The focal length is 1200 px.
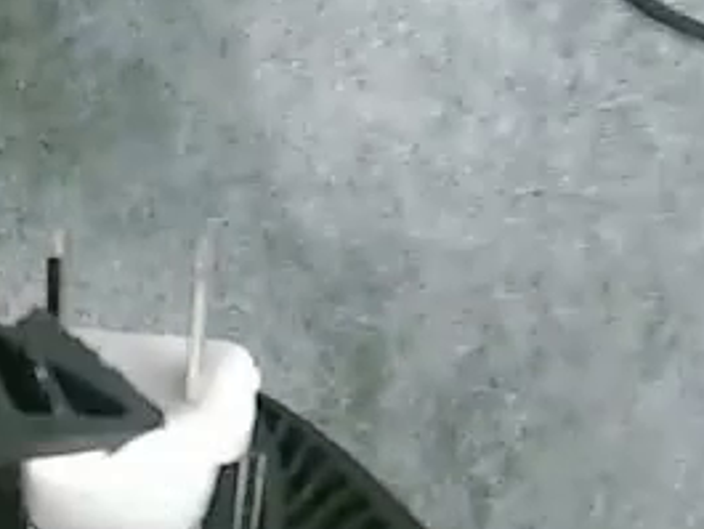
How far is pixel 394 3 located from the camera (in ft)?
0.884

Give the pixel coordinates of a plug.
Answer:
[160,392]

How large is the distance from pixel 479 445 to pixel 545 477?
0.020 m

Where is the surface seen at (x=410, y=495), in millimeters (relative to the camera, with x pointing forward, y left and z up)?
(293, -13, -55)

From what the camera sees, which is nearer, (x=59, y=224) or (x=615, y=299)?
(x=59, y=224)

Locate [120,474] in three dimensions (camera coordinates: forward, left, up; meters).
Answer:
(0.117, 0.022, -0.021)

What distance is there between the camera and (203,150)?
25.9cm

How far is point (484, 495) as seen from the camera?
301 mm

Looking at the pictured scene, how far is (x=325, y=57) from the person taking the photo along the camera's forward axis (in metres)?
0.266

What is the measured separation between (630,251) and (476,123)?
52mm

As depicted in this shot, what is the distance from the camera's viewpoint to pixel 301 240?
271mm

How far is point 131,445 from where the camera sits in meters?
0.118

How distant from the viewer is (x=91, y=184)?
251mm

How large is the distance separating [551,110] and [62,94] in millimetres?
114

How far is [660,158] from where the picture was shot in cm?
30.2

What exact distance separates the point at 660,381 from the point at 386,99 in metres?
0.102
